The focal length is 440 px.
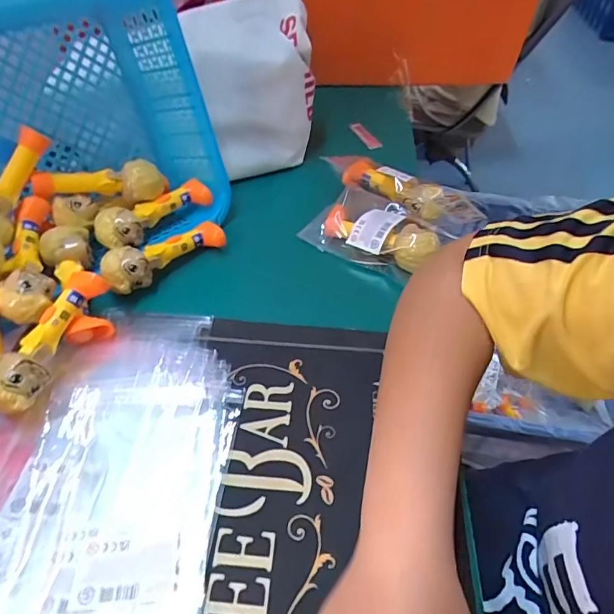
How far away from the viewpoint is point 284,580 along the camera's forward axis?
10.97 inches

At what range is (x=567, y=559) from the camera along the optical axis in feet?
0.745

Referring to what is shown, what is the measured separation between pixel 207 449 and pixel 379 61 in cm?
72.3

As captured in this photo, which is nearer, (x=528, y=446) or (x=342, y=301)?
(x=342, y=301)

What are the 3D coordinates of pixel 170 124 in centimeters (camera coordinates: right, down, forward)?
(-14.7, -19.6, 47.6)

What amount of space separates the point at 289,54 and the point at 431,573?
53.6cm

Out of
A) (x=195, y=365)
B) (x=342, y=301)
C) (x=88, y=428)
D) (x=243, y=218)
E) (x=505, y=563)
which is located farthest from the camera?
(x=243, y=218)

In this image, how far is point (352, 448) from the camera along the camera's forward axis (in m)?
0.335

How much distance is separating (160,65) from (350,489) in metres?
0.428

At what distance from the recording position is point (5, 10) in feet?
1.264

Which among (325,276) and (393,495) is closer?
(393,495)

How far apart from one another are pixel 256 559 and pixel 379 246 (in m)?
0.300

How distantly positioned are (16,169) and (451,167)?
4.379 feet

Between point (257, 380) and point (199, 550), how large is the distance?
0.131 m

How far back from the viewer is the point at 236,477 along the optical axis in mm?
319

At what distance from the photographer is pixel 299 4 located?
507 mm

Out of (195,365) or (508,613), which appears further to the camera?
(195,365)

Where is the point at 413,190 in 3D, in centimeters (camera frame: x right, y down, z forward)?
(12.0, -13.2, 50.1)

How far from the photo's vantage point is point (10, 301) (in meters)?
0.361

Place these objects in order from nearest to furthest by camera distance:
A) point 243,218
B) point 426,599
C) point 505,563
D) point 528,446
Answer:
point 426,599
point 505,563
point 243,218
point 528,446

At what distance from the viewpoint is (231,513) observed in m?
0.304

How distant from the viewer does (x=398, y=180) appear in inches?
19.49

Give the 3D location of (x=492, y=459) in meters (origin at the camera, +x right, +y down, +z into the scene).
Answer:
(0.332, 0.272, 0.793)
